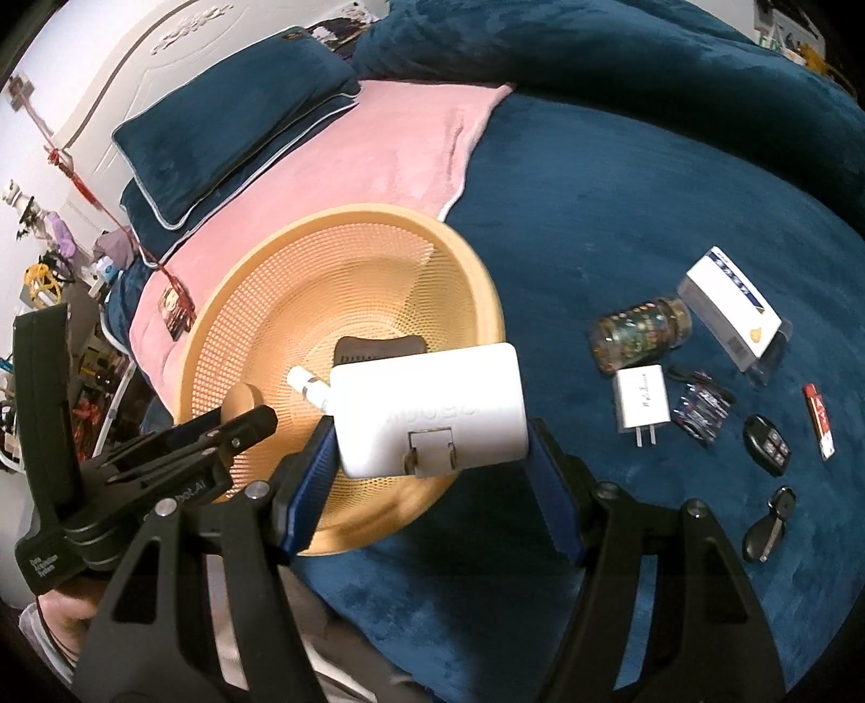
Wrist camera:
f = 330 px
In the real world, the longest dimension of the white charger block at (437, 413) is about 6 cm.
The real width of the white charger block at (437, 413) is roughly 4 cm.
The white charger block at (437, 413) is at a depth of 11 cm.
